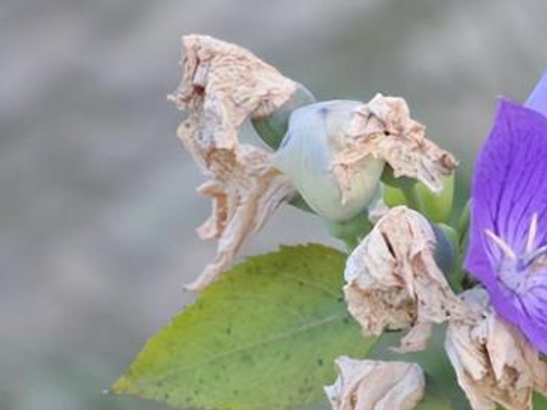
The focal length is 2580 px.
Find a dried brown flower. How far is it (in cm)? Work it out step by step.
Pixel: (218, 145)
Edges: (224, 43), (233, 261)
Apparent span = √((233 − 224)² + (261 − 43)²) = 218 px
True span ≈ 3.6 cm
Distance from the camera = focal length × true span / apparent span = 2580 × 3.6 / 218 = 42.6 cm
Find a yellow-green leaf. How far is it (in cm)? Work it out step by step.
Pixel: (254, 337)
Edges: (114, 391), (340, 295)
Apparent span = √((340 − 114)² + (391 − 295)²) = 246 px
True span ≈ 4.1 cm
Distance from the camera = focal length × true span / apparent span = 2580 × 4.1 / 246 = 43.0 cm
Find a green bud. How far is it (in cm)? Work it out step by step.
Pixel: (318, 157)
Edges: (303, 106), (348, 219)
Apparent span = √((348 − 303)² + (219 − 106)²) = 122 px
True span ≈ 2.0 cm
Distance from the camera = focal length × true span / apparent span = 2580 × 2.0 / 122 = 42.3 cm
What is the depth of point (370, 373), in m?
0.415
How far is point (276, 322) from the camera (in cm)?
43.3
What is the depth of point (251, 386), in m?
0.429
